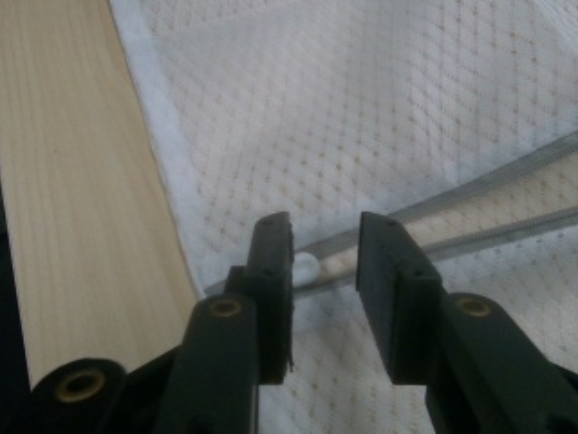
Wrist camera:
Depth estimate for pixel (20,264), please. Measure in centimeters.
12.8
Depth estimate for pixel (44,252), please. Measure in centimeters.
13.0
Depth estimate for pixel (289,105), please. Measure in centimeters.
15.0
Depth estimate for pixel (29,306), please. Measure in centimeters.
12.5
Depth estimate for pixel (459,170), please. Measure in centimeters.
13.2
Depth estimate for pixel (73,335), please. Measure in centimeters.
12.2
